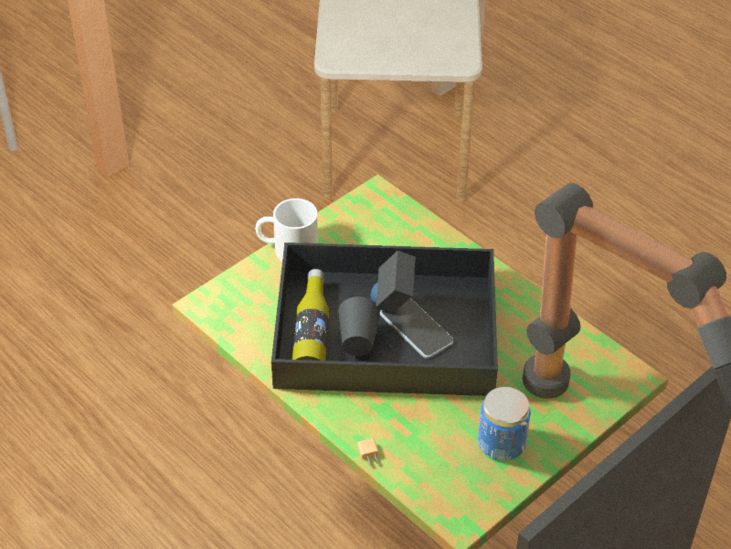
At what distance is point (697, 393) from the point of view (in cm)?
227.1

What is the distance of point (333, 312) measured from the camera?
2.650 metres

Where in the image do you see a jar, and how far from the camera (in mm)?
(503, 424), 2342 mm

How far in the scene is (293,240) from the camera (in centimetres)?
269.3

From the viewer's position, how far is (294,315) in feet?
8.677

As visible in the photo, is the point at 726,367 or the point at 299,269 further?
the point at 299,269

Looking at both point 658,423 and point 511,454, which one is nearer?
point 658,423

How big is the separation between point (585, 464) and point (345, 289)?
0.953m

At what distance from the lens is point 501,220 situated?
3.918 m

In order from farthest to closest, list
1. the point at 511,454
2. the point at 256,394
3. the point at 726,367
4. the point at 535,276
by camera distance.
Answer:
1. the point at 535,276
2. the point at 256,394
3. the point at 511,454
4. the point at 726,367

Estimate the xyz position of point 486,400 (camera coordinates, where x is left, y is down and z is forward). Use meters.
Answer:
(-0.205, 0.213, 2.369)

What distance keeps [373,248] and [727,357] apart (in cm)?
76.3

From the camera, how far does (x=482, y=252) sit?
2.670m

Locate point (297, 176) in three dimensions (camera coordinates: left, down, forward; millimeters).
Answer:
(197, -284, 4043)

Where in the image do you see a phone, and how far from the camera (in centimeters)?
[418, 328], 261.2 centimeters

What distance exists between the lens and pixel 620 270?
3786 mm

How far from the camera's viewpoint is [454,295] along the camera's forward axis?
2.684 m

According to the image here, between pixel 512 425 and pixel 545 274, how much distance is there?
0.853 feet

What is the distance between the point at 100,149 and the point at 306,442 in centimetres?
113.5
